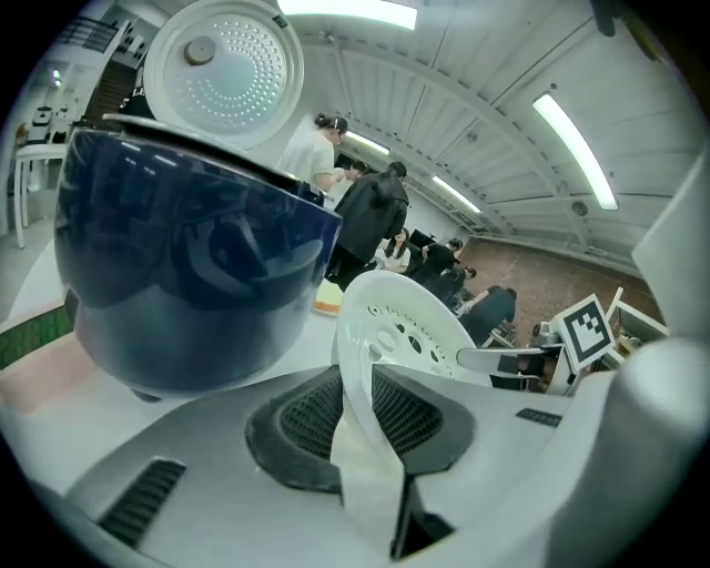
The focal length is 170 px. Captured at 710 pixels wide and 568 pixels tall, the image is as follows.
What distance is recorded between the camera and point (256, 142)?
218.8 cm

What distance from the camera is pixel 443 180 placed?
2.698 metres

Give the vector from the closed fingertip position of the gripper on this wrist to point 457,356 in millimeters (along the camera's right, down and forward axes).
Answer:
(125, 44, 79)

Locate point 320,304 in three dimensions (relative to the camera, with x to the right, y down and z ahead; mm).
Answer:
(-79, 48, 358)

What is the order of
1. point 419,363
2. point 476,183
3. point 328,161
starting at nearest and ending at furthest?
point 419,363, point 328,161, point 476,183

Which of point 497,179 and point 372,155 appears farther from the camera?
point 372,155

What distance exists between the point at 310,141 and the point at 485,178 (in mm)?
3020

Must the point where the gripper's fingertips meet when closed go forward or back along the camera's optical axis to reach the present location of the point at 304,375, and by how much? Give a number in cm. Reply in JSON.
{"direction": "back", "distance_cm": 2.2}

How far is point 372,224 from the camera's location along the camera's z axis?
113.4 centimetres

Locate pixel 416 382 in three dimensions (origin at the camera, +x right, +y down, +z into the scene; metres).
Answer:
(0.033, 0.055, 0.082)

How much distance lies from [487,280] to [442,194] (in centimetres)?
237.9

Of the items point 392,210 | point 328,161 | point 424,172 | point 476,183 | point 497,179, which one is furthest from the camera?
point 424,172

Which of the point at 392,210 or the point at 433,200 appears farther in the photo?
the point at 433,200

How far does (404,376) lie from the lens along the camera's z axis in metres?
0.090

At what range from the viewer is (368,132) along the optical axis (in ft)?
8.735

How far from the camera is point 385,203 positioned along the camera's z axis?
109.0cm

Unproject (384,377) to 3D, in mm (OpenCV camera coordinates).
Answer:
(17, 58, 93)

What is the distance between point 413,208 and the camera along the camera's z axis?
13.818 ft

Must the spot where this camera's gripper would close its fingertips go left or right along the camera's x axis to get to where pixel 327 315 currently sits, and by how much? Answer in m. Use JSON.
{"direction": "left", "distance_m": 0.073}

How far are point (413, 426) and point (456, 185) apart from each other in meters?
4.069

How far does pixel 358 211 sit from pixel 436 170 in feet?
9.708

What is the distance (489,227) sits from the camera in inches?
138.38

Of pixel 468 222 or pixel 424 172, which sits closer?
pixel 424 172

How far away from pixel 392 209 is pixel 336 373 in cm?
119.5

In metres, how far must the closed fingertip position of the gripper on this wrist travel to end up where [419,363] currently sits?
0.101

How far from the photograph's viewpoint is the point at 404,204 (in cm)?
112.5
